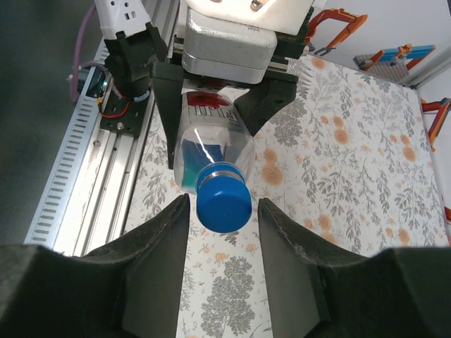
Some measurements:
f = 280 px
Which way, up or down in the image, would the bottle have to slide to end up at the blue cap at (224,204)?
Down.
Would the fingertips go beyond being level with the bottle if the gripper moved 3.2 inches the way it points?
Yep.
